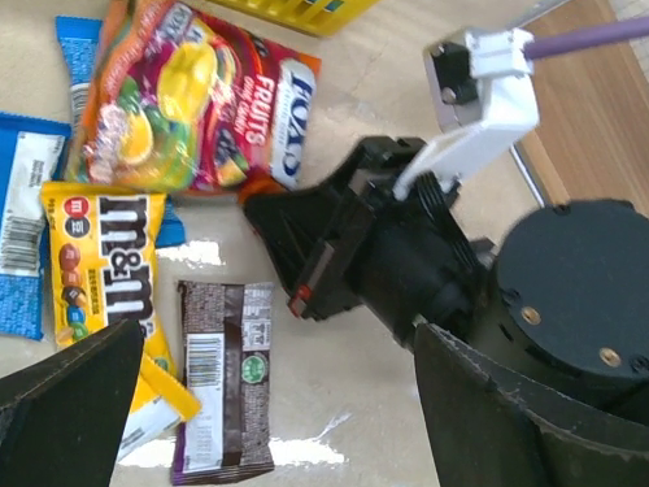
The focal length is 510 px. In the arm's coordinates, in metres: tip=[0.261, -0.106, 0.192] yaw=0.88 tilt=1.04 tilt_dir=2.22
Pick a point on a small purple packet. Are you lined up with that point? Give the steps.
Small purple packet: at (222, 447)
Spot straight below the gripper: (186, 330)
Gap right in the picture ≈ 0.024 m
Gap up in the picture ≈ -0.068 m
Picture right, in the arm's axes = (cos(yaw), sin(yaw)) = (cos(0.88), sin(0.88)) = (0.637, 0.771)
Picture up, in the arm's axes = (-sin(yaw), cos(yaw)) = (-0.771, 0.637)
Move = gap right * picture right + gap up * picture up = 0.024 * (0.637, 0.771) + (-0.068) * (-0.771, 0.637) = (0.068, -0.025) m
Goal = tip + move = (0.261, -0.106) + (0.068, -0.025) = (0.329, -0.131) m
Length of the move = sqrt(0.068^2 + (-0.025)^2) = 0.072 m
Lined up (within 0.02 m)? 0.072 >= 0.02, so no
